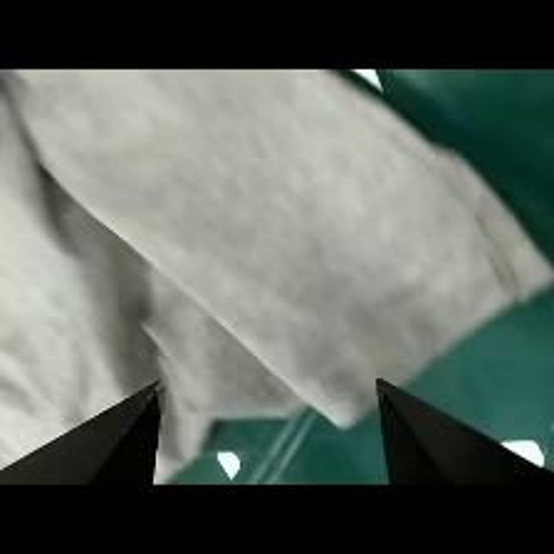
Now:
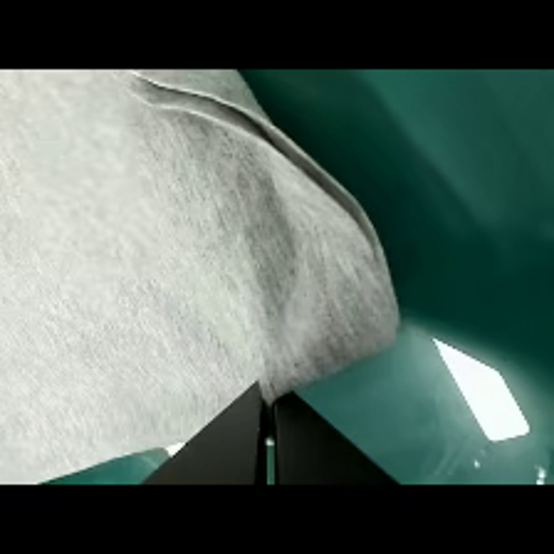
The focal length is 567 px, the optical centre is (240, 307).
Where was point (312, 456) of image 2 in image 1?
on the gripper
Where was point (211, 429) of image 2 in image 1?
on the gripper
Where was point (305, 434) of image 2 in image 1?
on the gripper
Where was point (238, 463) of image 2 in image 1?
on the gripper
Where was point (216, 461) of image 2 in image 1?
on the gripper
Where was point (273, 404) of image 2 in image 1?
on the gripper
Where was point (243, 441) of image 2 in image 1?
on the gripper
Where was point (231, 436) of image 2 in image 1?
on the gripper
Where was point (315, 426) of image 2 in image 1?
on the gripper
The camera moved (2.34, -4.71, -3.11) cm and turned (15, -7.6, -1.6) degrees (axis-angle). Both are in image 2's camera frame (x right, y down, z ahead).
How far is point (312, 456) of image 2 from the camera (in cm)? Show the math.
Match in image 1: it moves with the camera, so can't triangulate
Depth by eye ≈ 11.5 cm
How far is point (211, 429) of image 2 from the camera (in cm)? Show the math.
Match in image 1: it moves with the camera, so can't triangulate
Depth by eye ≈ 13.0 cm
